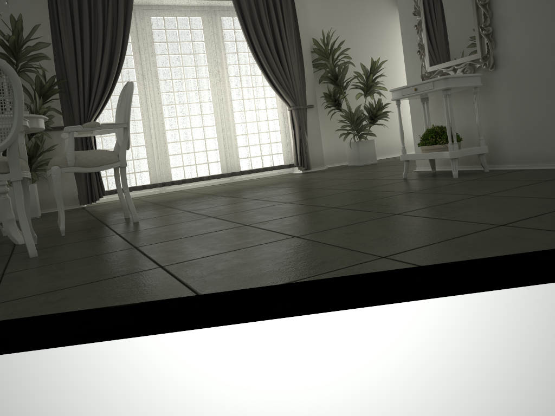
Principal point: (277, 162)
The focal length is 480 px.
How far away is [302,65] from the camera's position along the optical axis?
270 inches

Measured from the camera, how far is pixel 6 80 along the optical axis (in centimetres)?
243

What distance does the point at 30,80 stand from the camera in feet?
15.3

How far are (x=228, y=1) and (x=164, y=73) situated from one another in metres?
1.41

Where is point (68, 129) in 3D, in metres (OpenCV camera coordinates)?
(-1.42, -0.23, 3.25)

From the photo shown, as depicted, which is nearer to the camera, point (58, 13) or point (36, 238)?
point (36, 238)

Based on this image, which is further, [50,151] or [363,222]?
[50,151]

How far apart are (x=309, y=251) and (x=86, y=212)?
146 inches

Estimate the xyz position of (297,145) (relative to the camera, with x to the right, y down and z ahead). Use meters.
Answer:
(0.28, -0.23, 6.64)

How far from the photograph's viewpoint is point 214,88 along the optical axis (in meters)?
6.45

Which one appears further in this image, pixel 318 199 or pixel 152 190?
pixel 152 190

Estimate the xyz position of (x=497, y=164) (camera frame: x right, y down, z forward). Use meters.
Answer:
(1.85, 0.01, 4.01)

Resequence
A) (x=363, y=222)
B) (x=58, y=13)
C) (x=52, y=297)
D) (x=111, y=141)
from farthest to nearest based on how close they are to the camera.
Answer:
(x=111, y=141) → (x=58, y=13) → (x=363, y=222) → (x=52, y=297)

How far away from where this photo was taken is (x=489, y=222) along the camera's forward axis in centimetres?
195

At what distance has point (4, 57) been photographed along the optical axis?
15.1ft

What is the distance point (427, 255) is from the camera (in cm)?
156

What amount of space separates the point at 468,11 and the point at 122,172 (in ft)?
10.1

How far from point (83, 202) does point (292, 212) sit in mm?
3418

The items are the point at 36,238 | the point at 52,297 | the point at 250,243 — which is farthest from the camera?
the point at 36,238

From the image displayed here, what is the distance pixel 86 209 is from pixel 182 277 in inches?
154

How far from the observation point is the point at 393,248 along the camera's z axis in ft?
5.66

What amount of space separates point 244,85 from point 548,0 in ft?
13.1

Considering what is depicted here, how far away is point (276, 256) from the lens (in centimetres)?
183
